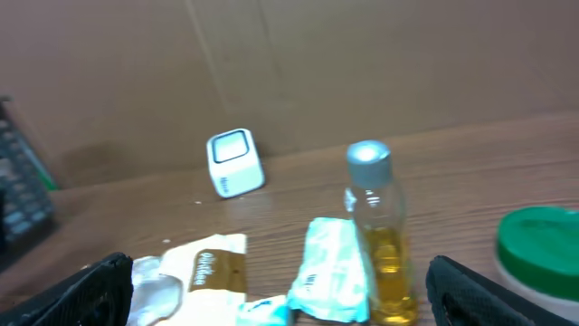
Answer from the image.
the bottle camera depth:
21.6 cm
